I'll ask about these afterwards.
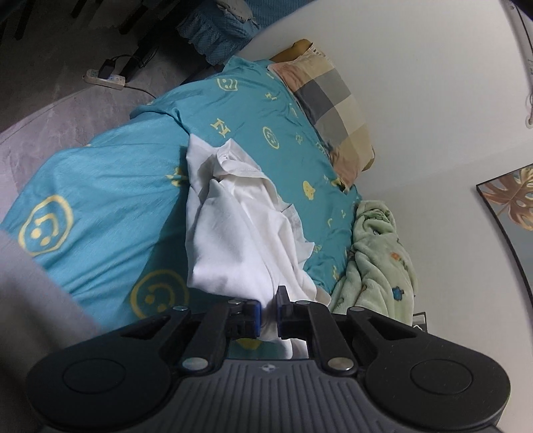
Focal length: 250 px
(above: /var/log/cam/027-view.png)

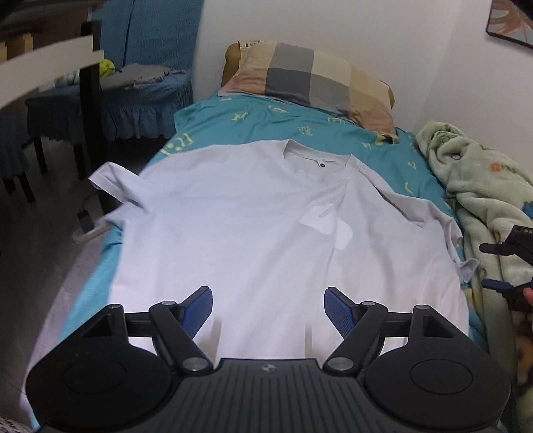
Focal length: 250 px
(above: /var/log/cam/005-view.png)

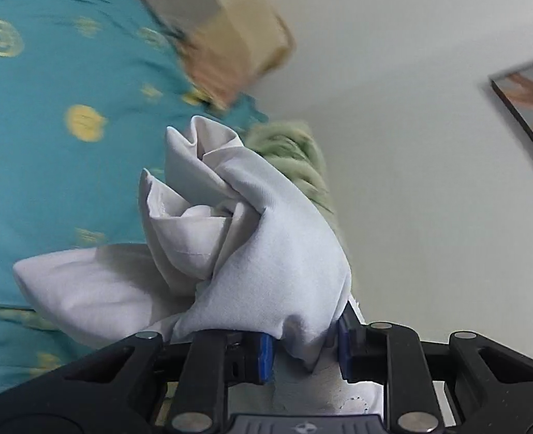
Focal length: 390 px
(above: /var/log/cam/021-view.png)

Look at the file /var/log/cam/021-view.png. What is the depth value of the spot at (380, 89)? 1425 mm
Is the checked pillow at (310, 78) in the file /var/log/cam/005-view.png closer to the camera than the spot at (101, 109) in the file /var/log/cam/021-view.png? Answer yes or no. no
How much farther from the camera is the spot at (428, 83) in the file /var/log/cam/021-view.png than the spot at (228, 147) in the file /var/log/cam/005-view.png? 828 mm
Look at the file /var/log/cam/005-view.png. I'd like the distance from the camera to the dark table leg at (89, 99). 514 mm
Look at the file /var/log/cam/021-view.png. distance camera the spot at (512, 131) 988 mm
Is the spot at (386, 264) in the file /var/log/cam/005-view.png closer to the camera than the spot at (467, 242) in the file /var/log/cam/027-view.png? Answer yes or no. yes
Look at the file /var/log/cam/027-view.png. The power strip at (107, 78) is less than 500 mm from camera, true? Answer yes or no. no
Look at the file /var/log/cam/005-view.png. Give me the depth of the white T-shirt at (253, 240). 311 mm
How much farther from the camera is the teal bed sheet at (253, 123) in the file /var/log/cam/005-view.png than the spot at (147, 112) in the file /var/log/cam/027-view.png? 218 mm
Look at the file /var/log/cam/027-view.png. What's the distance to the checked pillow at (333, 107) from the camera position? 1117 mm
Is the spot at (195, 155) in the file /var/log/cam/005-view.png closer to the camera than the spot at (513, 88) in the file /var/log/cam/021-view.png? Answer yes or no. yes
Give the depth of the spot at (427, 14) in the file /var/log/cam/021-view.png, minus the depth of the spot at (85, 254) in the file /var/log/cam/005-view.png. 550 mm
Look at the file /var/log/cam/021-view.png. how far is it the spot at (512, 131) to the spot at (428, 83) 426 mm
